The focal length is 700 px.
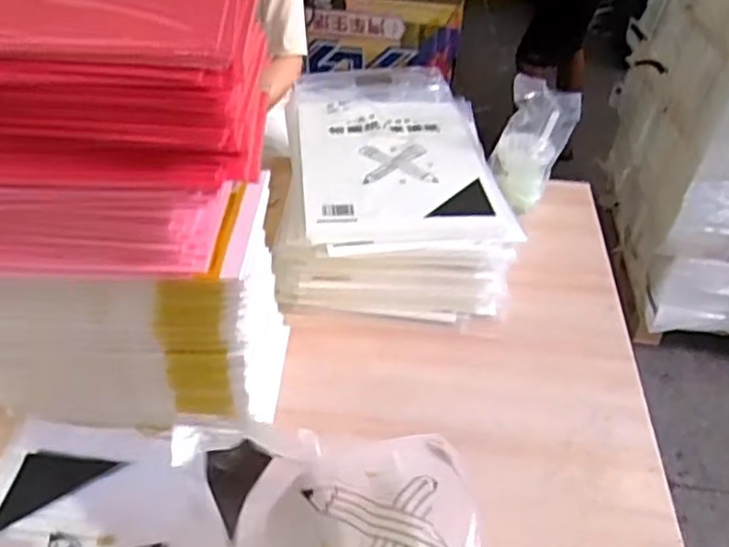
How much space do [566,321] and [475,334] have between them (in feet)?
0.451

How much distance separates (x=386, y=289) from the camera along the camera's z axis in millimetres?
1005

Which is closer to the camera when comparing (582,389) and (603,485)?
(603,485)

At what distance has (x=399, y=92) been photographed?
132.1cm

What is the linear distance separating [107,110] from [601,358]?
706mm

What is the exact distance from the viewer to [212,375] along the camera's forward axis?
30.62 inches

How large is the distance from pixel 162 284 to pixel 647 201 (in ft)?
5.516

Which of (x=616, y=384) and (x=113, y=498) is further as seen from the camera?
(x=616, y=384)

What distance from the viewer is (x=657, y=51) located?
7.101 ft

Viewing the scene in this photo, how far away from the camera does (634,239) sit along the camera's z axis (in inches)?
83.42

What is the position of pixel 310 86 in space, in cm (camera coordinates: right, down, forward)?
(-10.1, -35.2, 131.9)

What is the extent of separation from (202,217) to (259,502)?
10.93 inches

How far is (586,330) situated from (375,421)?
13.79 inches

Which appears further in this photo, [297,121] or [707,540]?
[707,540]

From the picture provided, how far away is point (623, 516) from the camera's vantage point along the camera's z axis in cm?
75.7

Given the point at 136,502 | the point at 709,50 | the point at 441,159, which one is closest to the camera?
the point at 136,502

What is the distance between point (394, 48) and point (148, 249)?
2.117 metres

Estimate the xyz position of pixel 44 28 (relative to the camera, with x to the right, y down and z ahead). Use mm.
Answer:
(-261, -199, 570)

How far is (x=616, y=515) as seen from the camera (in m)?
0.757

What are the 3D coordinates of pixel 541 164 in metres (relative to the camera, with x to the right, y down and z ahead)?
(0.303, -0.187, 1.201)

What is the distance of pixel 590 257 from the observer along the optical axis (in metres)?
1.136

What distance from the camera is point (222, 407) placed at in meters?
0.809

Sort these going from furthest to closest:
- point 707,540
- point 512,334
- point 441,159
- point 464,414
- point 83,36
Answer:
point 707,540 → point 441,159 → point 512,334 → point 464,414 → point 83,36
